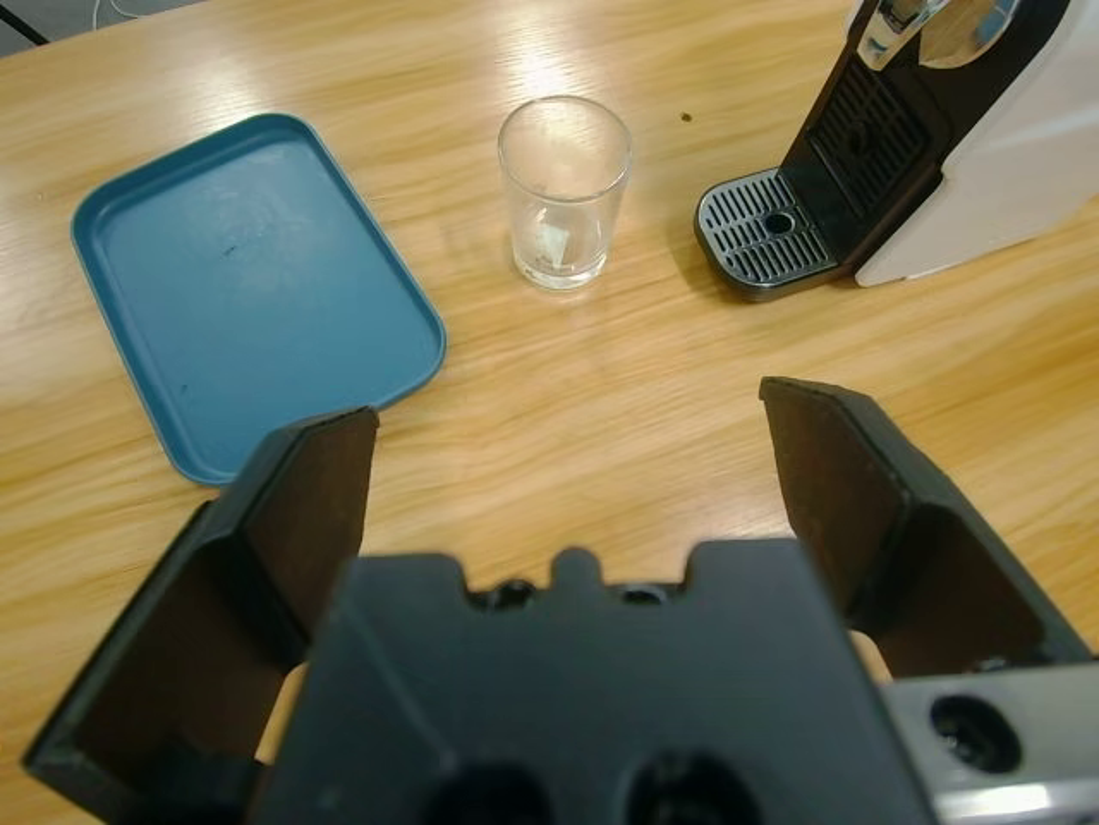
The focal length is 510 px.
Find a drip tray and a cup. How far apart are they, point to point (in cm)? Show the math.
Drip tray: pixel (758, 232), depth ≈ 33.2 cm
Cup: pixel (567, 155), depth ≈ 31.4 cm
Difference in the image plane ≈ 13.1 cm
Depth difference = 33.2 - 31.4 = 1.8 cm
Distance = √(difference in the image plane² + depth difference²) = √(13.1² + 1.8²) = 13.2 cm
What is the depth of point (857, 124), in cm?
27.9
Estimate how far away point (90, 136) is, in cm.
35.5
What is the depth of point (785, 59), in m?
0.41
